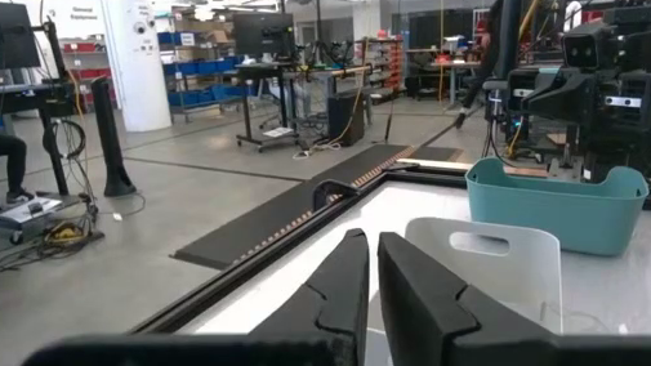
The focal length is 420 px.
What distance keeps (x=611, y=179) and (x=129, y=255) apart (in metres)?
2.336

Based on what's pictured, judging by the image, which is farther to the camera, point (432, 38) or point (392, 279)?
point (432, 38)

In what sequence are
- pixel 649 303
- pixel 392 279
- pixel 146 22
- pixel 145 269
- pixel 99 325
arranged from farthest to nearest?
pixel 146 22
pixel 145 269
pixel 99 325
pixel 649 303
pixel 392 279

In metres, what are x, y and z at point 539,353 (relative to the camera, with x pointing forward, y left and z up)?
(0.038, -0.020, -0.016)

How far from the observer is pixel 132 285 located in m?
2.039

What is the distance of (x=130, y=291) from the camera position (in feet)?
6.489

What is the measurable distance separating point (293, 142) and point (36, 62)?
2.256m

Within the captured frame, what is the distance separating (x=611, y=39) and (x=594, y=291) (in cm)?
30.5

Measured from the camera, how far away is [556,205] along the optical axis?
529 mm

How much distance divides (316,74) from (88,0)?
2.884 meters

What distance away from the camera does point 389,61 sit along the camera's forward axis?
5.215m

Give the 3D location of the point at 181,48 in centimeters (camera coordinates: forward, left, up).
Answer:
(518.0, 178.9, 167.4)

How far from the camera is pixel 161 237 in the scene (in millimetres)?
2505

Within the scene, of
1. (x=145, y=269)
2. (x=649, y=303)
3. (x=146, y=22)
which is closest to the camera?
(x=649, y=303)

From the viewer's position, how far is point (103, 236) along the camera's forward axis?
8.533ft

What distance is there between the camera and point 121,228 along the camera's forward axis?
8.838 ft

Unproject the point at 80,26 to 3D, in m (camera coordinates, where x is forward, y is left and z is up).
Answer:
(4.886, 2.865, 1.836)

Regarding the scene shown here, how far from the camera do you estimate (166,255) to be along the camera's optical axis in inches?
90.03

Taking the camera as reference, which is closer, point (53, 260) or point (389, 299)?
point (389, 299)

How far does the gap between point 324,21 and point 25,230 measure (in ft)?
13.177

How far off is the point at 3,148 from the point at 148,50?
2288mm

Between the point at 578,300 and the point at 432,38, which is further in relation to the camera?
the point at 432,38

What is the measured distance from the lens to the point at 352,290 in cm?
7.2
